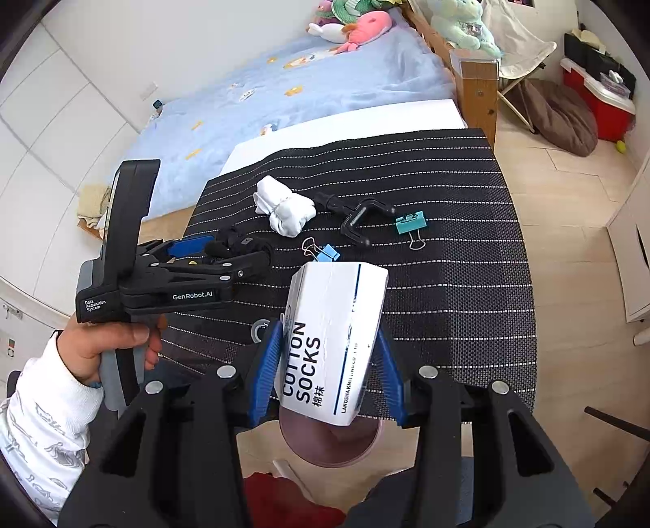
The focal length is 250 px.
[request] camera distance: the surface at column 300, row 199 less than the sock box seen at column 331, row 345?
A. Yes
B. No
[reply] B. No
[request] How far into the scene is the surface at column 219, row 256, counting from the camera?
A. 0.233 m
B. 0.434 m
[reply] A. 0.233 m
[request] Which is at less depth: the surface at column 182, row 308 or the surface at column 304, row 90?
A. the surface at column 304, row 90
B. the surface at column 182, row 308
[reply] B. the surface at column 182, row 308
[request] I need to know which of the surface at column 404, row 146 and the surface at column 327, row 101 is farther from the camera.
A. the surface at column 404, row 146
B. the surface at column 327, row 101
[reply] B. the surface at column 327, row 101
